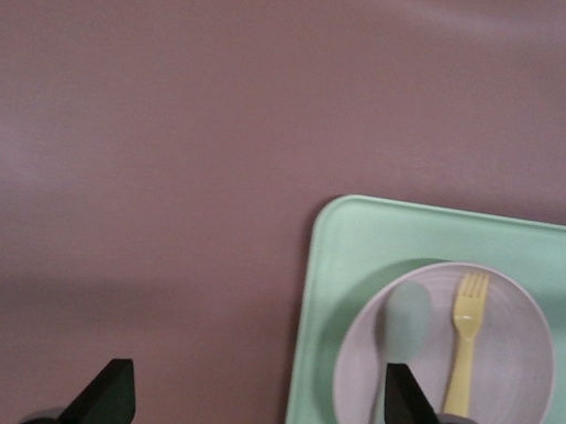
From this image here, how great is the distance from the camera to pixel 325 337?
13.82 inches

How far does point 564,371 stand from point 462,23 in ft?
1.079

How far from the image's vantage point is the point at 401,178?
1.183 feet

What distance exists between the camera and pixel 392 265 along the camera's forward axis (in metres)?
0.359

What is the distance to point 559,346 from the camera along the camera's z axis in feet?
1.261

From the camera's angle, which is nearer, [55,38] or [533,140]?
[55,38]

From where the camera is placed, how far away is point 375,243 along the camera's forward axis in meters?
0.356

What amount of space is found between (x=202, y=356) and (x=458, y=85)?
0.313 meters

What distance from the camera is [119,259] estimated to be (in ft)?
1.085

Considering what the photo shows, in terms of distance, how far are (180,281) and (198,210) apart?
5.9cm

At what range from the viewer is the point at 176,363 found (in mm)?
339

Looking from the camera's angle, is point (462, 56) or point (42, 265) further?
point (462, 56)

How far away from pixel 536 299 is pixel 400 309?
5.39 inches

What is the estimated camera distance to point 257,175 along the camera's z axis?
13.54 inches

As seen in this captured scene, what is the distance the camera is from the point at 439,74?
1.189 ft

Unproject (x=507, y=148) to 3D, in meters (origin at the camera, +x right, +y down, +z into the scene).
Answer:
(0.198, -0.056, 0.374)

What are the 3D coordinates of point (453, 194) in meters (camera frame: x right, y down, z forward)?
(0.148, -0.015, 0.368)

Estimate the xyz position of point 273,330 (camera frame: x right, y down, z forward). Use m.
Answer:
(-0.008, 0.098, 0.349)

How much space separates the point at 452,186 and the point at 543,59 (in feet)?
0.461

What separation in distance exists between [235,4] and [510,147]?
0.263 meters

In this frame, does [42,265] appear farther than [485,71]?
No
